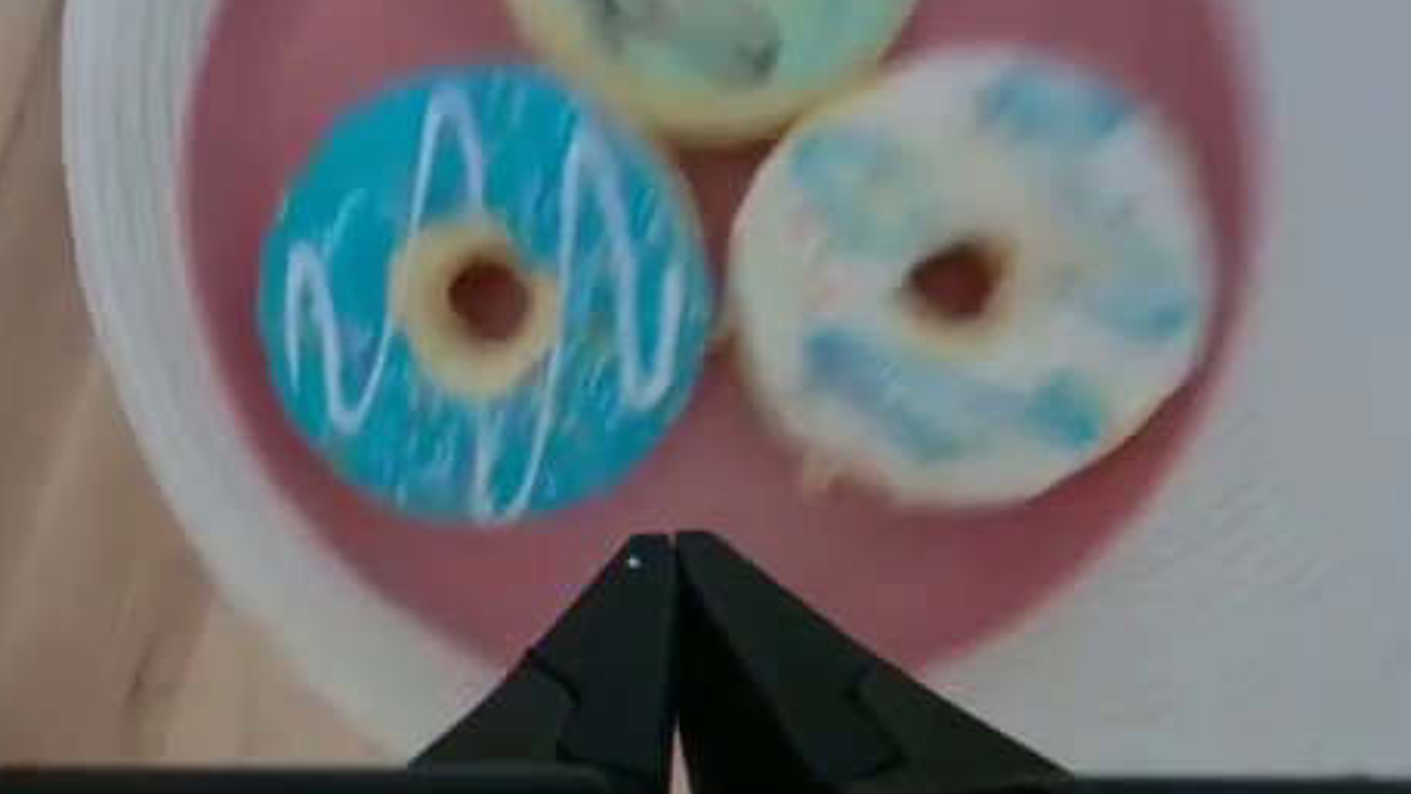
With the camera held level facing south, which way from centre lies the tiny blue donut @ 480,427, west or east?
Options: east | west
east
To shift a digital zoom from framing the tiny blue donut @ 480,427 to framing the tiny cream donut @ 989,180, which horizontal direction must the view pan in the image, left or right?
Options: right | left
right
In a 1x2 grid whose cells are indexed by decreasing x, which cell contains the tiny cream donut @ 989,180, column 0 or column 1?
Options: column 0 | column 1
column 0
